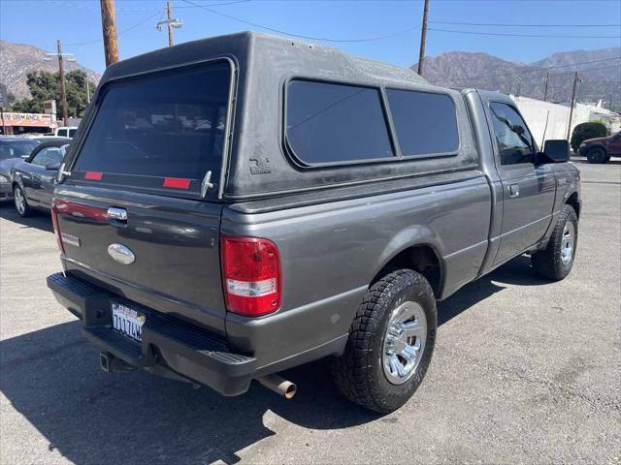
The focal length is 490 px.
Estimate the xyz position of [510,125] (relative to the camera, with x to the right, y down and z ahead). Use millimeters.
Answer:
(1848, -989, 4492)

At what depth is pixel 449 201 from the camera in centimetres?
330

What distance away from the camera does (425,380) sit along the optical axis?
3.44 m

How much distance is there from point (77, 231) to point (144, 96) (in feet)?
3.10

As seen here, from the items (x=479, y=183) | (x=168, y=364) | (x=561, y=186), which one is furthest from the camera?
(x=561, y=186)

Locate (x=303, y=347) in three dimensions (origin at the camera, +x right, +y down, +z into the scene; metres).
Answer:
(-0.04, 0.57, 2.43)

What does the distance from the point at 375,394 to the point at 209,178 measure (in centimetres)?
154

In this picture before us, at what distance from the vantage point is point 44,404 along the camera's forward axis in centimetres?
317

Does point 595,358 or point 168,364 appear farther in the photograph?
point 595,358

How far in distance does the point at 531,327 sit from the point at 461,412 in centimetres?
167

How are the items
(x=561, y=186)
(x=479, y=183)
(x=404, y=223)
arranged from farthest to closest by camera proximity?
(x=561, y=186), (x=479, y=183), (x=404, y=223)

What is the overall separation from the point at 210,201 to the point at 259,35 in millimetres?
883

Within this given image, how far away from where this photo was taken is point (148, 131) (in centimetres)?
293

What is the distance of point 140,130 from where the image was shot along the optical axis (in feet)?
9.83

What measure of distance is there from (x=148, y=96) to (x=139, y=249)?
1044 mm

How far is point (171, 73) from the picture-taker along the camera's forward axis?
113 inches

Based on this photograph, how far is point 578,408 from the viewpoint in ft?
10.1

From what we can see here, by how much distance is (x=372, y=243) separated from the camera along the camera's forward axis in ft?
8.68

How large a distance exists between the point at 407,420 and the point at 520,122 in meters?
3.19

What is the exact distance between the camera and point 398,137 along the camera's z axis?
317 centimetres

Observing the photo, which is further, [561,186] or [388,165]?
[561,186]

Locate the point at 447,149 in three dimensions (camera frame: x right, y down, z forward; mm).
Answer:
(1024, -619, 3635)
